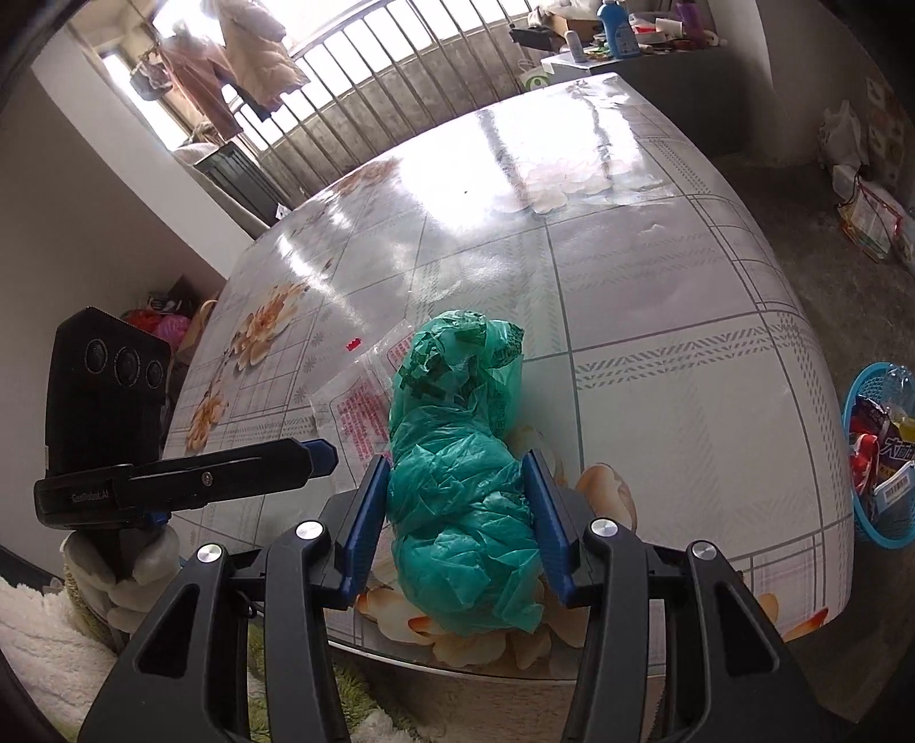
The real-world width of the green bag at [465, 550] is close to 4.1 cm.
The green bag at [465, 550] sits 8.7 cm from the camera.
